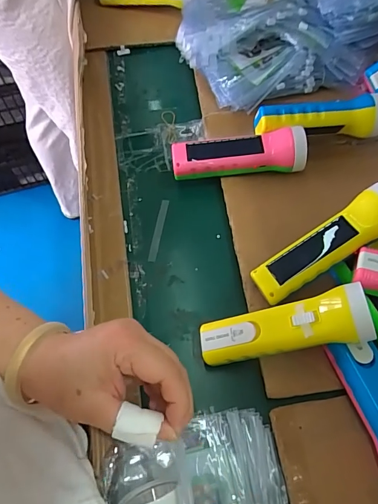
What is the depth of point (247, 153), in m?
0.449
